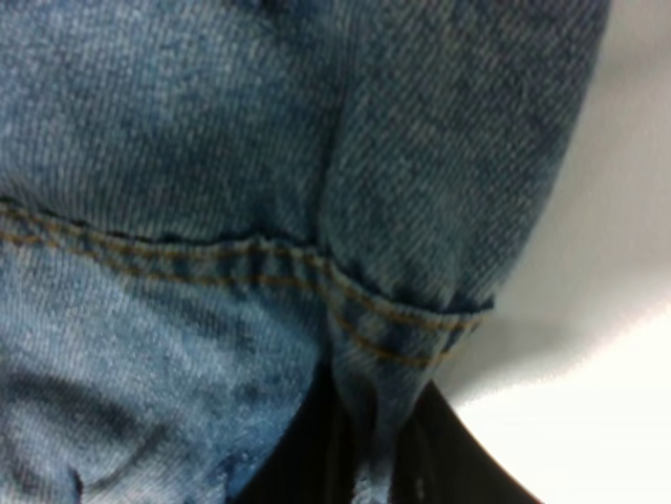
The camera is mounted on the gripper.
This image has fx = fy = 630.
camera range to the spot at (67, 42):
93 mm
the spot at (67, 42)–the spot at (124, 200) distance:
24 mm
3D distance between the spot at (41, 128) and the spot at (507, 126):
69 mm
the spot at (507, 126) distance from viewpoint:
88 mm
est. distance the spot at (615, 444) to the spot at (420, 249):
57 mm
